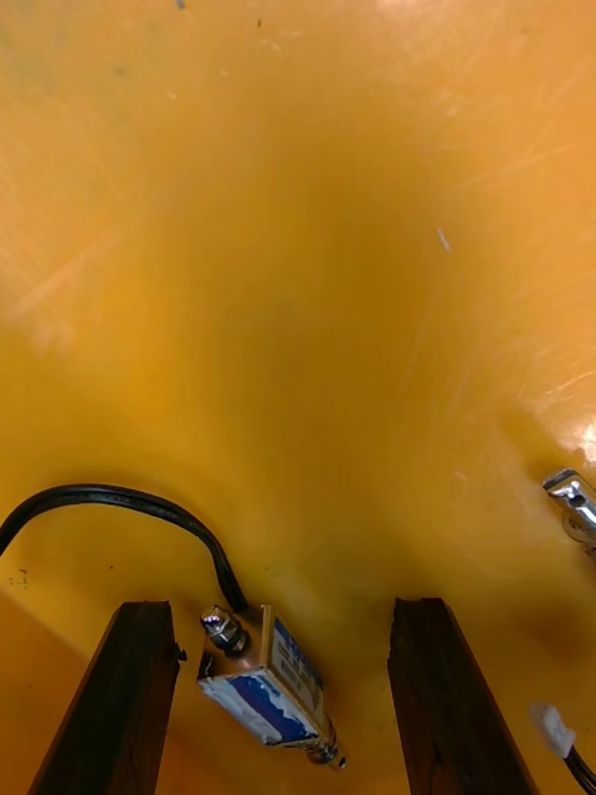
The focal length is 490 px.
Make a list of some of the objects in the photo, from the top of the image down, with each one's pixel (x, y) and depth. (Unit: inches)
- silver metal part: [225, 631]; 3.7 in
- small metal solenoid: [251, 665]; 3.7 in
- white cable connector: [558, 737]; 3.9 in
- silver metal part: [325, 752]; 4.4 in

